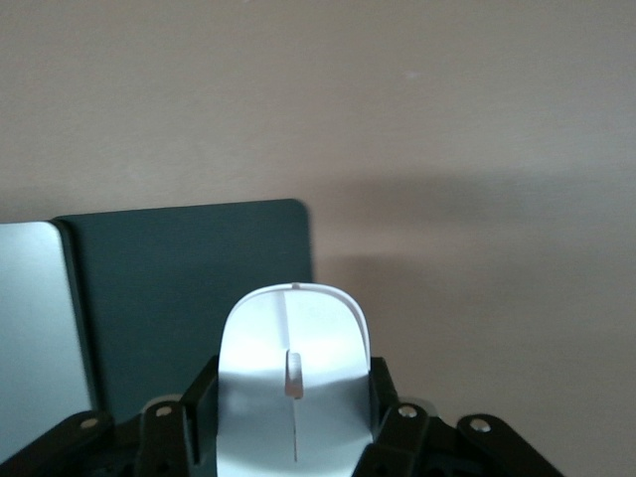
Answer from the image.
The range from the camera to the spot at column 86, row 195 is 23 centimetres.
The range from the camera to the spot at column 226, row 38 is 22 centimetres.
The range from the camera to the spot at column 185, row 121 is 23 centimetres.
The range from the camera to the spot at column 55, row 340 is 23 centimetres.
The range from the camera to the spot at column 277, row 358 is 13 centimetres.
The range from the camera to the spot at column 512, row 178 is 23 centimetres.
